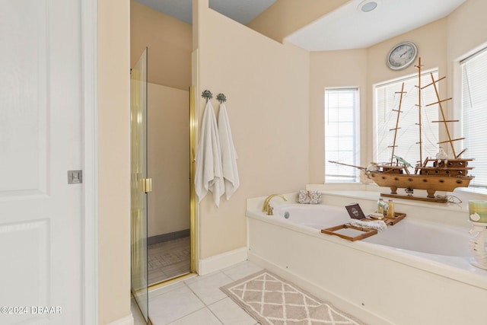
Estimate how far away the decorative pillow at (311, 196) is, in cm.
305.3
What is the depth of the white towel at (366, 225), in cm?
193.6
